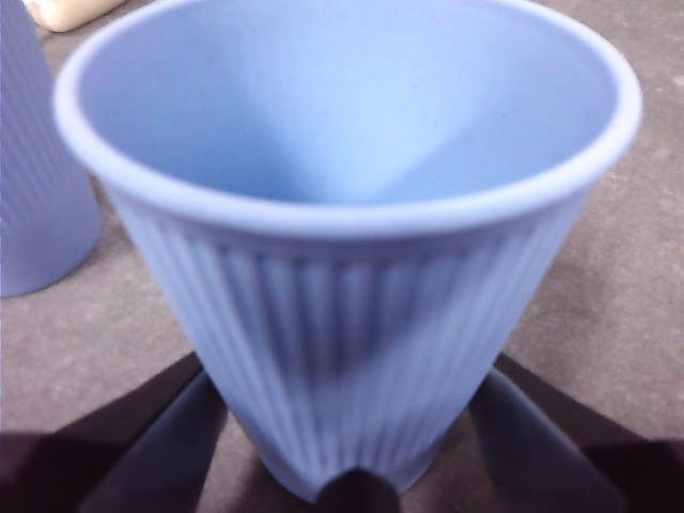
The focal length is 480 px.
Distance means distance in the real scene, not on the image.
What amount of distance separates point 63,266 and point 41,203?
0.100ft

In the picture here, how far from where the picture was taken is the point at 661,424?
144mm

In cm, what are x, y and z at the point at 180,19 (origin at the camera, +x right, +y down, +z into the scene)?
(-2.9, -3.9, 8.1)

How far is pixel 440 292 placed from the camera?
0.05 metres

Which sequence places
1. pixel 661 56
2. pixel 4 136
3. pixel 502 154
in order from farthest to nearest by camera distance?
1. pixel 661 56
2. pixel 4 136
3. pixel 502 154

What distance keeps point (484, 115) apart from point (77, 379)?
0.15 m

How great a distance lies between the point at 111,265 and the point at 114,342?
35 mm

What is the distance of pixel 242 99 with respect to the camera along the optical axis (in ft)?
0.31

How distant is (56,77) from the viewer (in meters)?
0.28

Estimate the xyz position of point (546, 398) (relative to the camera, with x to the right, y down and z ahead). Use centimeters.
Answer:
(3.5, 2.6, 8.7)

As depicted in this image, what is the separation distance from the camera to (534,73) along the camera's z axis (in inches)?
3.08

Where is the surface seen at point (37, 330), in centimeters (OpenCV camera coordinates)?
(-10.9, 2.7, 16.9)

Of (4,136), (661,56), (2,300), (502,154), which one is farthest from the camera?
(661,56)

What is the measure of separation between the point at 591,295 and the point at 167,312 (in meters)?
0.15

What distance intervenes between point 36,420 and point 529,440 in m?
0.14

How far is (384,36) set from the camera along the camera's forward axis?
94 millimetres

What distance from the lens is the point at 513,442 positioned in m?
0.09

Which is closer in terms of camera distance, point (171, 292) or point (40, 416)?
point (171, 292)

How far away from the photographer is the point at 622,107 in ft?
0.19

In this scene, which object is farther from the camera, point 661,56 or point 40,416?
point 661,56

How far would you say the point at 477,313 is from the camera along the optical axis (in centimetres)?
6.1

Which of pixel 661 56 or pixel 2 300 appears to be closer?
pixel 2 300

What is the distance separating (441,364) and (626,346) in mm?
122
